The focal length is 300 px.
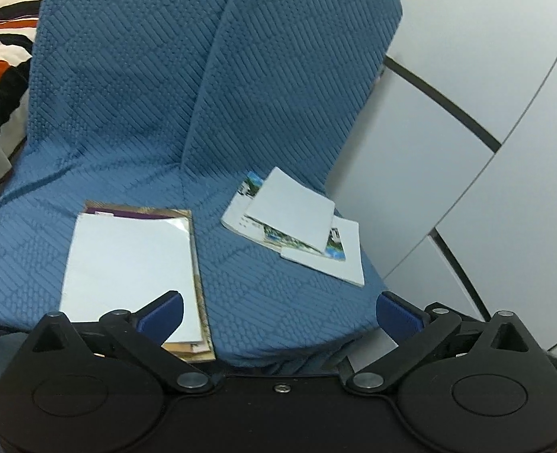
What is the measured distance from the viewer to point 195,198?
573mm

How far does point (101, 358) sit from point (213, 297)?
38.3 cm

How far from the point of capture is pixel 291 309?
0.472m

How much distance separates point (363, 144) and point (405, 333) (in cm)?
72.5

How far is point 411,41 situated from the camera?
592mm

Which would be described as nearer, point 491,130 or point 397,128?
point 491,130

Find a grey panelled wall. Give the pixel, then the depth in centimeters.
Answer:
(503,87), 42.5 centimeters

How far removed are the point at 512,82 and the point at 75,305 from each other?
2.638 feet

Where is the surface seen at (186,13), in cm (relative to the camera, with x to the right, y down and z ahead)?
(-16.7, -37.9, 42.0)

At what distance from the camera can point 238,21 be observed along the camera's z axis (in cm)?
42.8

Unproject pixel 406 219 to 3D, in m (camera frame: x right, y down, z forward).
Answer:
(0.303, -0.017, 0.665)

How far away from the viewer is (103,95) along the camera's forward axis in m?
0.471

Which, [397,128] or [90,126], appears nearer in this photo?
[90,126]

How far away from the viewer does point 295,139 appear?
2.162ft

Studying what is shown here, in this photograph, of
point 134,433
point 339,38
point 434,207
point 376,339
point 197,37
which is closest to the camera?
point 134,433

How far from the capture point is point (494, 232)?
0.479m

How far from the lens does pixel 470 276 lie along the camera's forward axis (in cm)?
52.5

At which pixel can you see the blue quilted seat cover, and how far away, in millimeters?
[242,284], 473 millimeters

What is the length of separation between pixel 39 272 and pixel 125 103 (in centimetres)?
35.5
